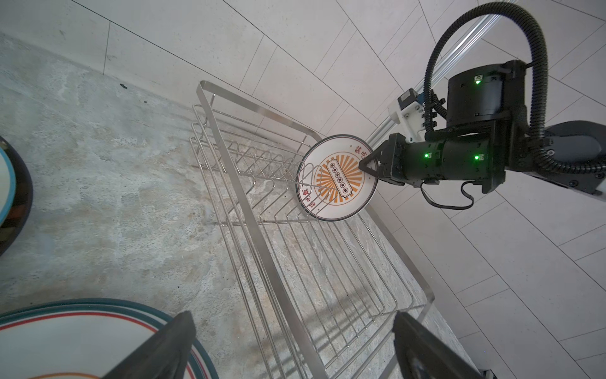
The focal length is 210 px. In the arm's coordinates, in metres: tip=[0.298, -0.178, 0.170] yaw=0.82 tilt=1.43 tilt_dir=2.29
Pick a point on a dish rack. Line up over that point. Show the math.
Dish rack: pixel (325, 288)
Where the gripper would land: below the image
Gap right in the image ≈ 0.186 m
Gap up in the image ≈ 0.168 m
Image right, in the arm's axes = (cos(yaw), sin(yaw)) = (cos(0.82), sin(0.82)) = (0.682, 0.731)
Image up, in the arm's axes = (-sin(yaw), cos(yaw)) = (-0.731, 0.682)
Move = gap right × image right + gap up × image up = 0.186 × (0.682, 0.731) + 0.168 × (-0.731, 0.682) = (0.004, 0.251) m
Target = tip + move = (0.298, -0.178) + (0.004, 0.251) = (0.302, 0.073) m
Distance to move = √(0.004² + 0.251²) = 0.251 m
Lined up already (within 0.02 m)? 0.251 ≥ 0.02, so no
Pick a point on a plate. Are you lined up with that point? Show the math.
Plate: pixel (335, 190)
Where the gripper would land: below the image
Gap right in the image ≈ 0.168 m
Gap up in the image ≈ 0.332 m
Image right, in the arm's axes = (cos(yaw), sin(yaw)) = (cos(0.82), sin(0.82)) = (0.682, 0.731)
Image up, in the arm's axes = (-sin(yaw), cos(yaw)) = (-0.731, 0.682)
Move = gap right × image right + gap up × image up = 0.168 × (0.682, 0.731) + 0.332 × (-0.731, 0.682) = (-0.128, 0.349) m
Target = tip + move = (0.298, -0.178) + (-0.128, 0.349) = (0.170, 0.171) m
Distance to move = √((-0.128)² + 0.349²) = 0.372 m
Lined up (within 0.02 m)? 0.372 ≥ 0.02, so no
